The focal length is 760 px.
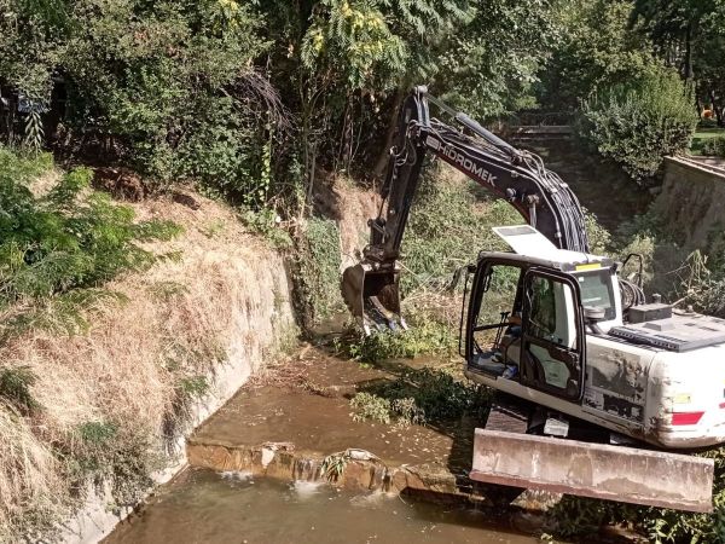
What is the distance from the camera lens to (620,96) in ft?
80.4

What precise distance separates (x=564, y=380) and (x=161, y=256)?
18.2ft

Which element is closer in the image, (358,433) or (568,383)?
(568,383)

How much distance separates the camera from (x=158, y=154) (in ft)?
42.8

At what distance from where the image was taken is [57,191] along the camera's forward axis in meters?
10.2

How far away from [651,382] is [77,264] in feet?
20.2

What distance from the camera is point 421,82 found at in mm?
16608

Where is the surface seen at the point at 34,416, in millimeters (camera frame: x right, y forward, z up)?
(-2960, 6815, -1303)

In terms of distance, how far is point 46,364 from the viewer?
732cm

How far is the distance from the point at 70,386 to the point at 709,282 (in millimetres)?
9948

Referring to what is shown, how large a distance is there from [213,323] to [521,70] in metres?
12.3

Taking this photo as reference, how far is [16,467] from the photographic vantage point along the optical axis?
637 centimetres

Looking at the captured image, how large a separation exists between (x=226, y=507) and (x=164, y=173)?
22.7 ft

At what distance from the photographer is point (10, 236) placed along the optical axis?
856cm

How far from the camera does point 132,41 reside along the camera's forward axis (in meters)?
12.3

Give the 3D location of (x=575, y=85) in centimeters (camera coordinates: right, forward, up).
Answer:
(860, 3092, 753)

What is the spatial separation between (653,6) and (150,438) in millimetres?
30896

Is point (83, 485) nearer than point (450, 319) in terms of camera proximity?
Yes

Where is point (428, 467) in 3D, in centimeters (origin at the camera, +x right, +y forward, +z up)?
(74, 854, -218)

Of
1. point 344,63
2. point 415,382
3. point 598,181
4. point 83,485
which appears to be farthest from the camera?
point 598,181

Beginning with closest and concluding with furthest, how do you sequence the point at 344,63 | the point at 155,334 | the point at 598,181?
the point at 155,334 → the point at 344,63 → the point at 598,181

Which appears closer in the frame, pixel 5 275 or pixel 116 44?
pixel 5 275

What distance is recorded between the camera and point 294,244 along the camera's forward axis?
45.5 ft
